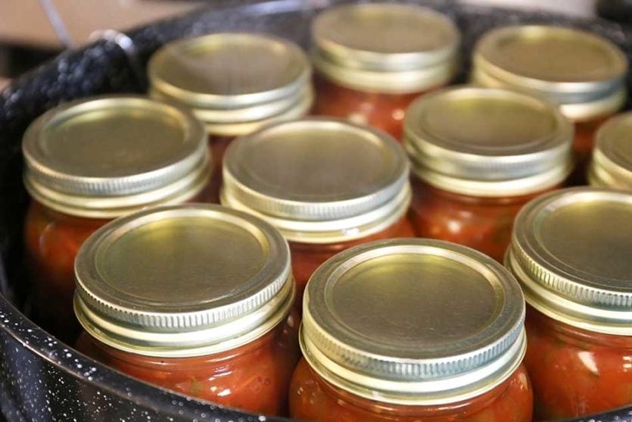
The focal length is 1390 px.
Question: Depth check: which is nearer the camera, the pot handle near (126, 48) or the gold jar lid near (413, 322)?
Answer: the gold jar lid

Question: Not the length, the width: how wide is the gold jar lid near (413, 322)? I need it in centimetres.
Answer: approximately 7.1 centimetres

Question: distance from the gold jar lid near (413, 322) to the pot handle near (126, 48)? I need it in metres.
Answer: approximately 0.228 metres

